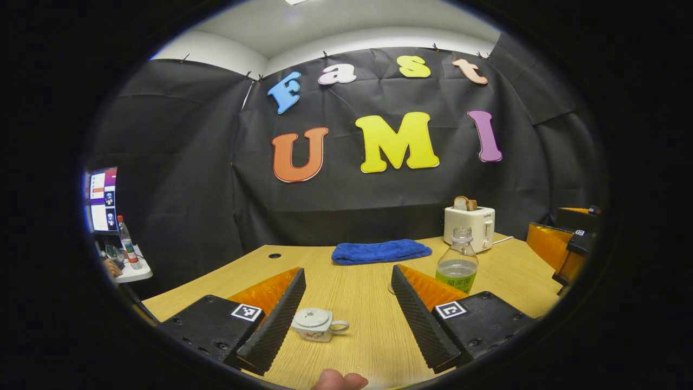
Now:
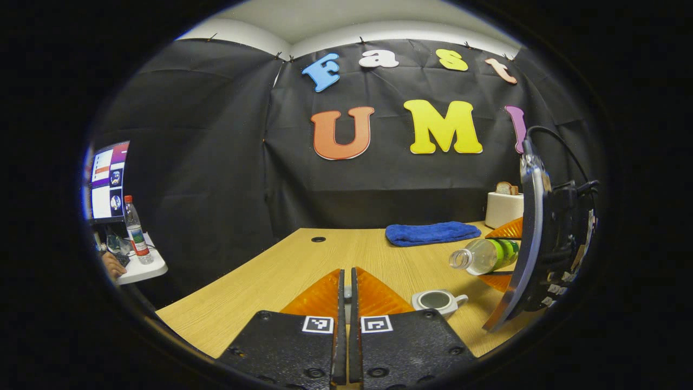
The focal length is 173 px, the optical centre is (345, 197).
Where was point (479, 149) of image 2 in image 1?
[436, 163]
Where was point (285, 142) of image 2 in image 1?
[250, 165]
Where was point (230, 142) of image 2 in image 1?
[202, 166]
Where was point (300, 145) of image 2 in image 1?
[262, 168]
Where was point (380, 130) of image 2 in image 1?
[333, 151]
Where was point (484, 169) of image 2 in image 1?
[441, 183]
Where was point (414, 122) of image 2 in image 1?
[365, 140]
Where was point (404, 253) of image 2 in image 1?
[342, 271]
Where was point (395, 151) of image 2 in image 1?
[347, 171]
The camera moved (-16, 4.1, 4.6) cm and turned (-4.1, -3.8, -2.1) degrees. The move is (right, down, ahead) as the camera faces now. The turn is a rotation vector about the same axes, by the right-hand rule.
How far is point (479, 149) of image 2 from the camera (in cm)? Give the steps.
Same point in image 1: (436, 163)
Lens distortion: too large to triangulate
Depth by eye ≈ 57.8 cm
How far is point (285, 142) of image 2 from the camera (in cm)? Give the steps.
Same point in image 1: (250, 165)
Lens distortion: too large to triangulate
Depth by eye ≈ 83.7 cm
